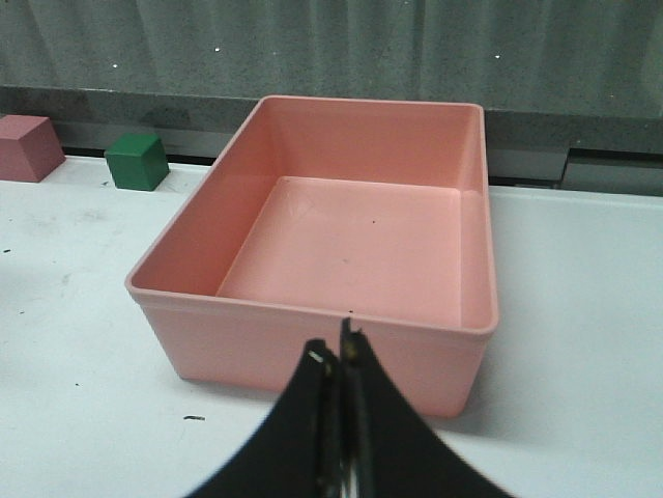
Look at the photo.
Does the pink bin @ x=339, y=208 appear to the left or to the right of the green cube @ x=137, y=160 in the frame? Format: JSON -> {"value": "right"}
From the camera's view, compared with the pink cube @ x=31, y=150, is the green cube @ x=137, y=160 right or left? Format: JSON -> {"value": "right"}
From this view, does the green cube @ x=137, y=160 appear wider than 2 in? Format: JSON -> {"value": true}
